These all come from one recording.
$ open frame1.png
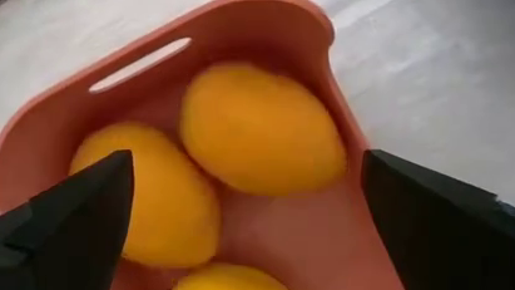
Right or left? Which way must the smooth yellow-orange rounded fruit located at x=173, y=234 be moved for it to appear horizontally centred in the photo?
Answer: Right
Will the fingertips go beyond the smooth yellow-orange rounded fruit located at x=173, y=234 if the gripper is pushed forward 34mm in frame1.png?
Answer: No
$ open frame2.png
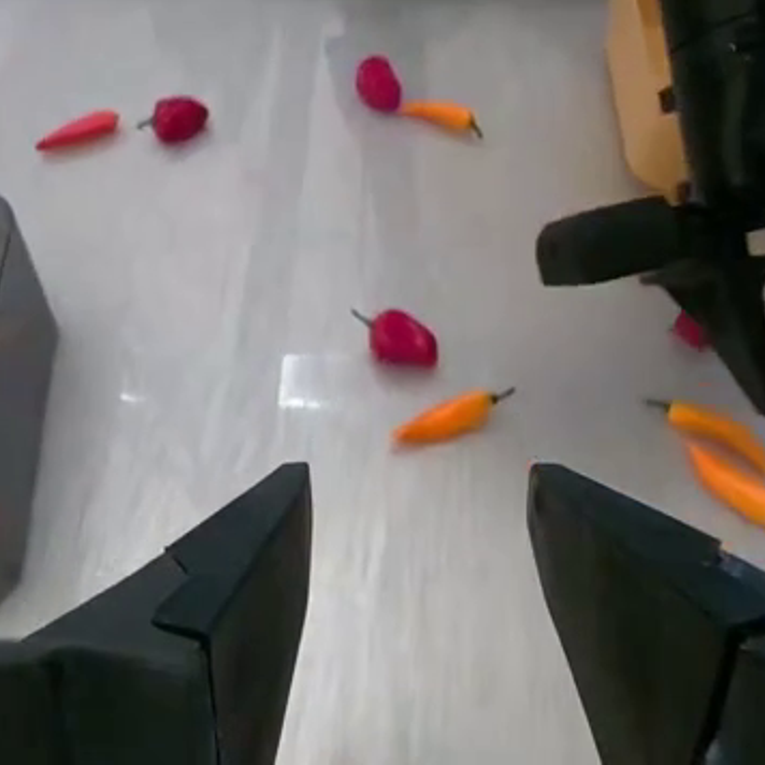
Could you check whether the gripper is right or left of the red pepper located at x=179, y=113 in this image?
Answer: Right
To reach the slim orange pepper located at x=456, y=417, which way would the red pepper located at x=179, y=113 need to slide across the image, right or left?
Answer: Right
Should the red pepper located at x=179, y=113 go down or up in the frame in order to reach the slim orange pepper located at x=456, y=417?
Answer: Down
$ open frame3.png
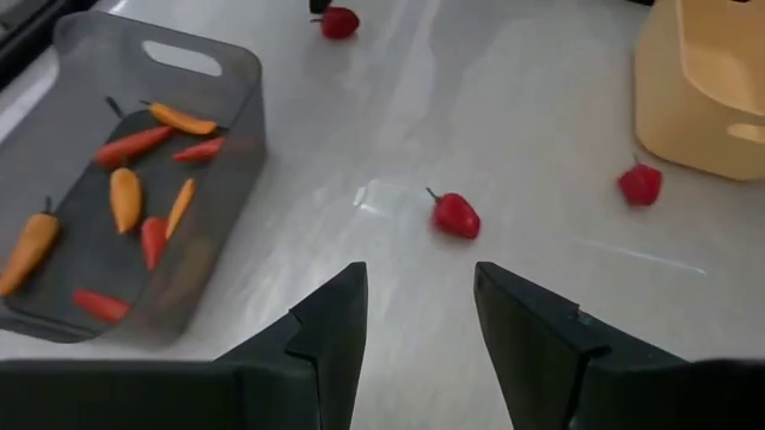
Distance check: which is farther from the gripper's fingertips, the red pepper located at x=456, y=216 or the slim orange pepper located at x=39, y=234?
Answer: The slim orange pepper
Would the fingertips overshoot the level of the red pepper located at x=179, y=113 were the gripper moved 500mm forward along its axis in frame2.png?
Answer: Yes
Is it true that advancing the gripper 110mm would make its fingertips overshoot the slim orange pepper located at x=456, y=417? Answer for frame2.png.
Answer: No
